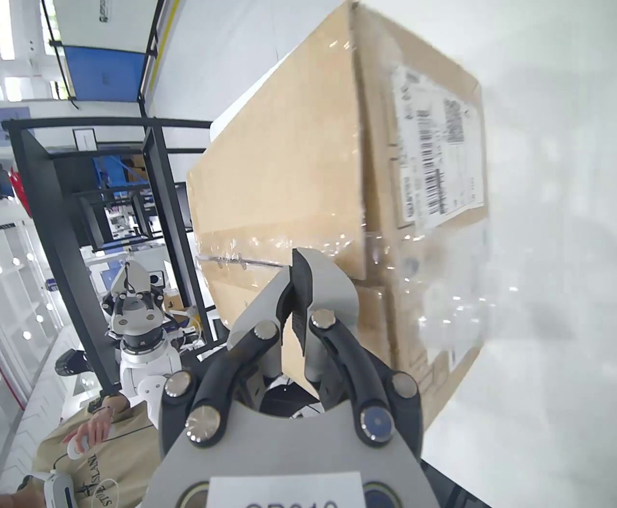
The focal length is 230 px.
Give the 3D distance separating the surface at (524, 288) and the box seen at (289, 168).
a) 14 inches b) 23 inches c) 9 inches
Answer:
c
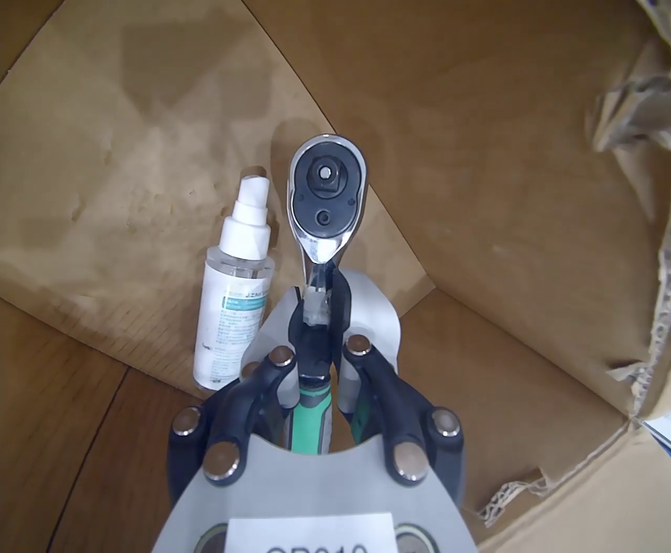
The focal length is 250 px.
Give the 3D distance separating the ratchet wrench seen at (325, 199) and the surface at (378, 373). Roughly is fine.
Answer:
3 inches
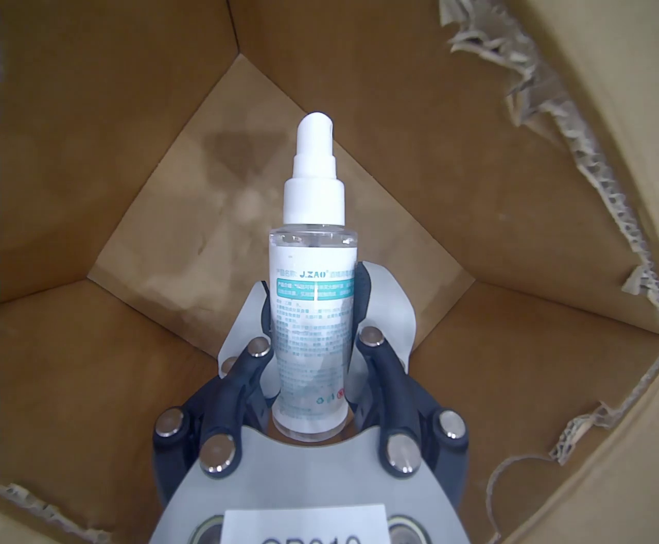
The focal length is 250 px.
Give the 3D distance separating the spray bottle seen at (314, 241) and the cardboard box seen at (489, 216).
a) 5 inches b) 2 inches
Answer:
a
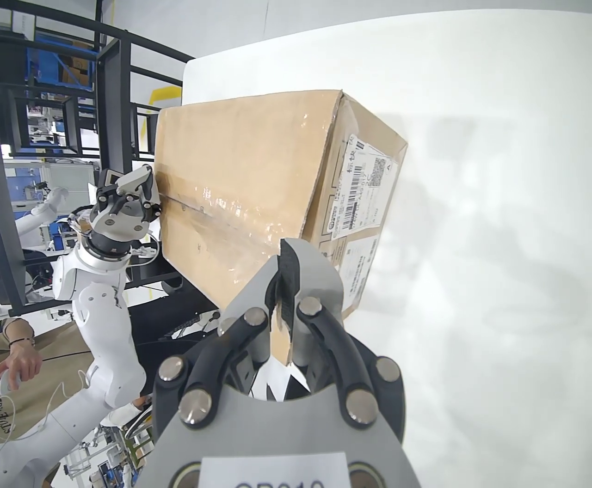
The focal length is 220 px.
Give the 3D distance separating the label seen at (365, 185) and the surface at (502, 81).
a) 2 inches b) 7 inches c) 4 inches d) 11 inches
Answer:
b
